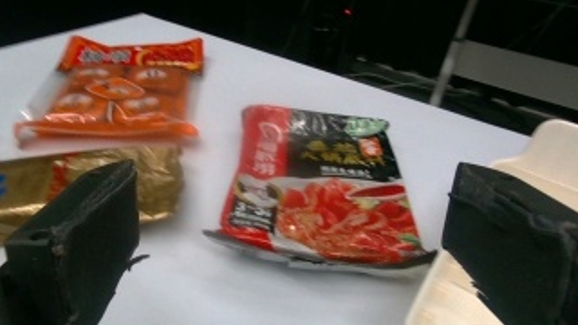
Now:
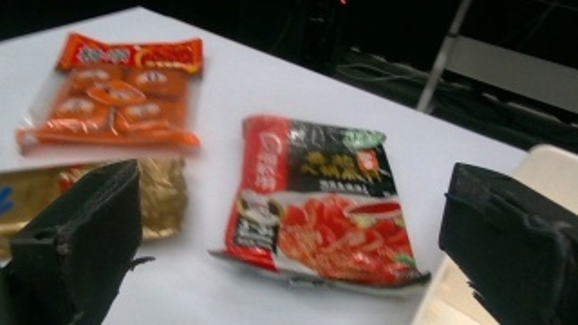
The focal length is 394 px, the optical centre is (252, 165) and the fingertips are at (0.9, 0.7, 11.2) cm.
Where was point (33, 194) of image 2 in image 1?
[26, 180]
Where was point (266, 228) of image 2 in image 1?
[264, 210]
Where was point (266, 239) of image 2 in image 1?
[263, 220]
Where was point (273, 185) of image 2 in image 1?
[272, 170]
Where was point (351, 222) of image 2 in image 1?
[353, 205]
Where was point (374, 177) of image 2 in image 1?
[377, 162]
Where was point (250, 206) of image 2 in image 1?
[247, 189]
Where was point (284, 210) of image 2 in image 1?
[283, 193]
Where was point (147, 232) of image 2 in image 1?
[141, 217]
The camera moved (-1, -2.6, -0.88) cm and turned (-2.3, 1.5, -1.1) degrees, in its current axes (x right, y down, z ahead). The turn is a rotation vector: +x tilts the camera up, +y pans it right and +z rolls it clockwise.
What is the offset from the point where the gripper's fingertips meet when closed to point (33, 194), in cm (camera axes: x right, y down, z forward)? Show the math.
In image 1: (26, 180)
Lens distortion: small
Corrected for the turn = (26, 180) rotated by (2.3, -1.5, 1.1) degrees = (12, 160)
Parallax in y = 160 - 194 = -34 px
Pixels from centre = 160 - 165 = -5 px
Depth = (focal length · move down - pixels from centre · move ahead) / parallax = (394 · (-2.6) - (-5) · (-0.88)) / (-34) = (-1024.4 - 4.4) / (-34) = -1028.8 / (-34) = 30.3 cm
Right of the camera = (x - centre x) · depth / focal length = (33 - 252) · 30.3 / 394 = -16.8 cm
Down from the camera = (y - centre y) · depth / focal length = (194 - 165) · 30.3 / 394 = 2.2 cm
From the fingertips = (right, down, depth) - fingertips = (-16.8, 2.2, 30.3) - (0.9, 0.7, 11.2) = (-17.7, 1.5, 19.1) cm
Between the fingers? no
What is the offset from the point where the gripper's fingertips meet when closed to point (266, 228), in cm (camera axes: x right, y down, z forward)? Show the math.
In image 1: (264, 210)
Lens distortion: small
Corrected for the turn = (264, 210) rotated by (2.3, -1.5, 1.1) degrees = (253, 194)
Parallax in y = 194 - 228 = -34 px
Pixels from centre = 194 - 165 = 29 px
Depth = (focal length · move down - pixels from centre · move ahead) / parallax = (394 · (-2.6) - 29 · (-0.88)) / (-34) = (-1024.4 - (-25.52)) / (-34) = -998.88 / (-34) = 29.4 cm
Right of the camera = (x - centre x) · depth / focal length = (266 - 252) · 29.4 / 394 = 1.0 cm
Down from the camera = (y - centre y) · depth / focal length = (228 - 165) · 29.4 / 394 = 4.7 cm
From the fingertips = (right, down, depth) - fingertips = (1.0, 4.7, 29.4) - (0.9, 0.7, 11.2) = (0.1, 4.0, 18.2) cm
Between the fingers? no
